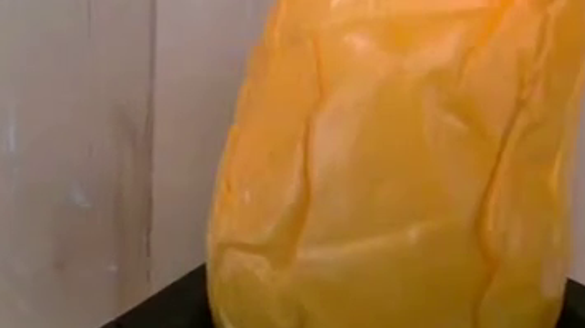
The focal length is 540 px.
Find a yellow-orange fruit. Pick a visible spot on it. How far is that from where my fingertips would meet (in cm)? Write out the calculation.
Where the fingertips would meet: at (370, 282), depth ≈ 11.0 cm
Yellow-orange fruit: at (391, 185), depth ≈ 6.7 cm
Ahead = object depth − fingertip depth = 6.7 − 11.0 = -4.3 cm
Right of the fingertips ≈ -0.1 cm
Down from the fingertips ≈ -2.0 cm
Total distance = √(ahead² + right² + down²) = √((-4.3)² + (-0.1)² + (-2.0)²) = 4.7 cm
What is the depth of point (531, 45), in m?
0.069
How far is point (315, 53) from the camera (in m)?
0.071
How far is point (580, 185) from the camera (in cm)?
12.8
